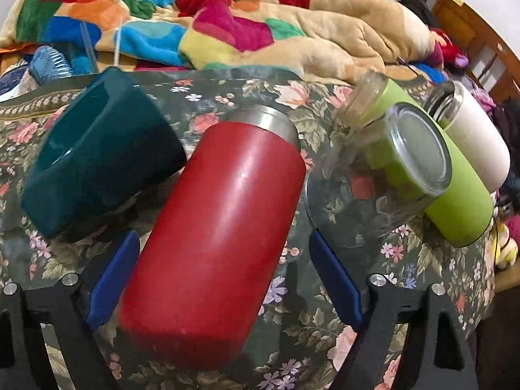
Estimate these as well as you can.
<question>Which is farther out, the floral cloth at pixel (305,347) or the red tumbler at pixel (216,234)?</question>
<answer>the floral cloth</answer>
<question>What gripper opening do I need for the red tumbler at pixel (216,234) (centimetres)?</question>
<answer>5.7 cm</answer>
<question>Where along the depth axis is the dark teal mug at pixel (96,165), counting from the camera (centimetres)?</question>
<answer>9.3 cm</answer>
